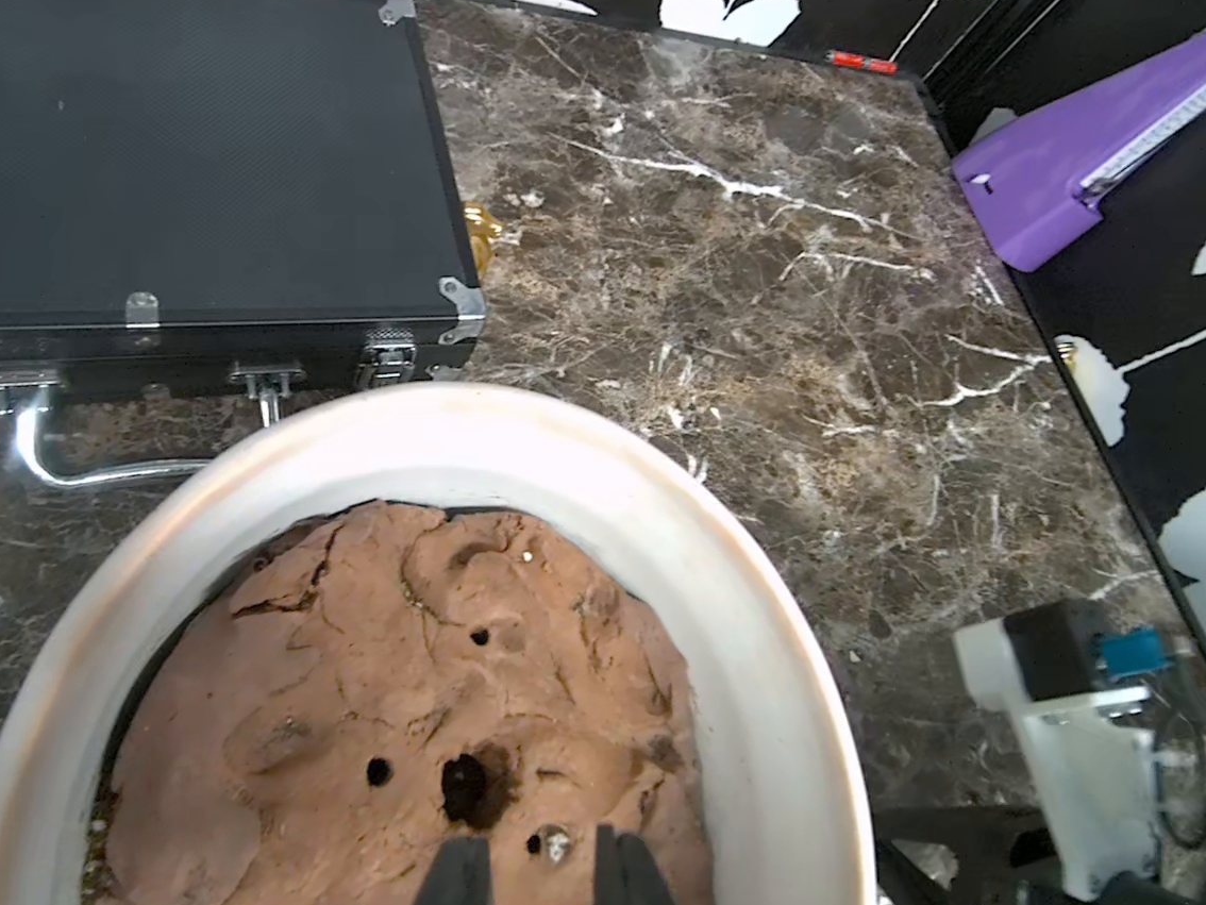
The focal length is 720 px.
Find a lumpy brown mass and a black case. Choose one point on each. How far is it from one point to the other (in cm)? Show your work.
Lumpy brown mass: pixel (428, 684), depth: about 21.2 cm
Black case: pixel (2, 152), depth: about 29.2 cm
Difference in the image plane: about 25.9 cm
Depth difference = 29.2 - 21.2 = 8.0 cm
Total distance = sqrt(difference in the image plane^2 + depth difference^2) = sqrt(25.9^2 + 8.0^2) = 27.1 cm
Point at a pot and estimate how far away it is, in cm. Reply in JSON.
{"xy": [449, 445], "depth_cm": 21.1}
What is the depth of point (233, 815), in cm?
18.5
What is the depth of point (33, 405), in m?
0.29
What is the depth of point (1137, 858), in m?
0.24
